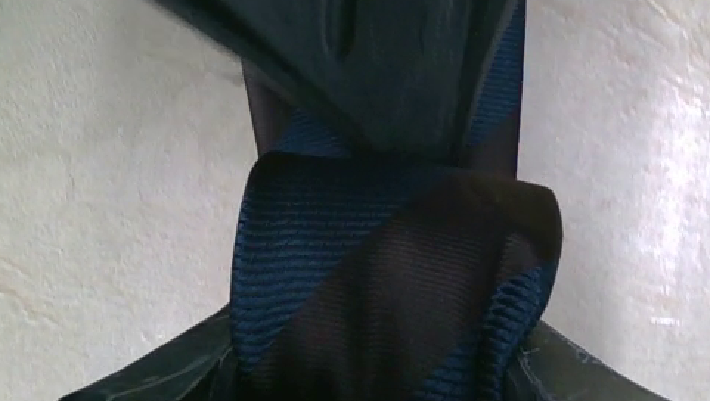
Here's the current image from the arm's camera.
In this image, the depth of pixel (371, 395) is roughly 4 inches.
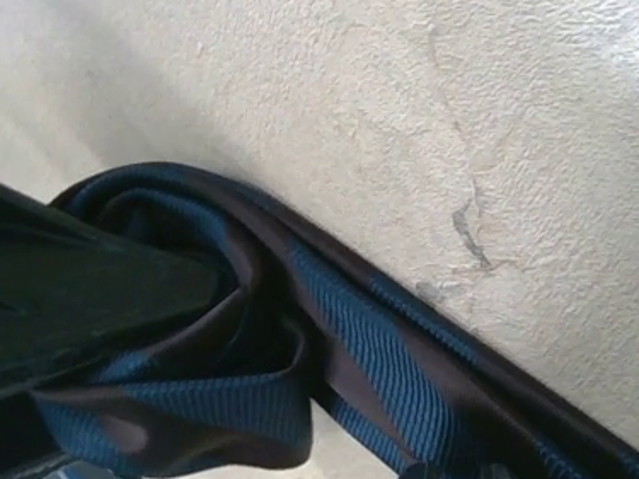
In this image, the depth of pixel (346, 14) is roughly 5 inches.
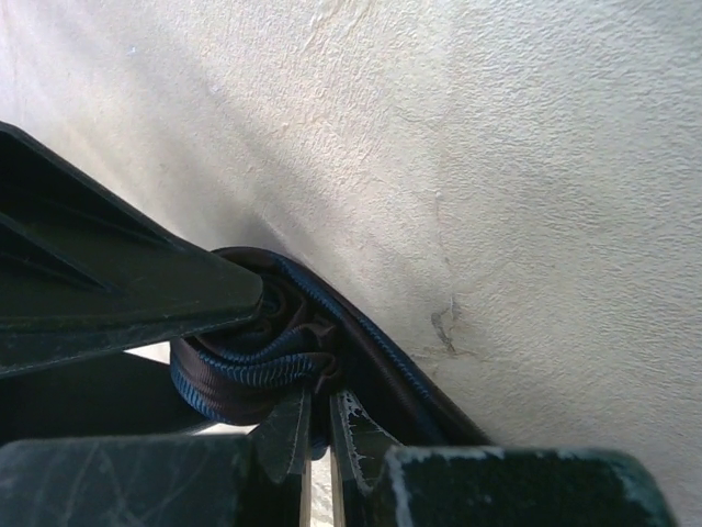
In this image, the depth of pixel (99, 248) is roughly 5 inches.
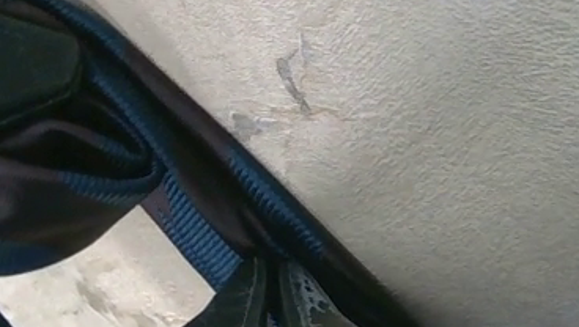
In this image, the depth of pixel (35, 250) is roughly 6 inches.
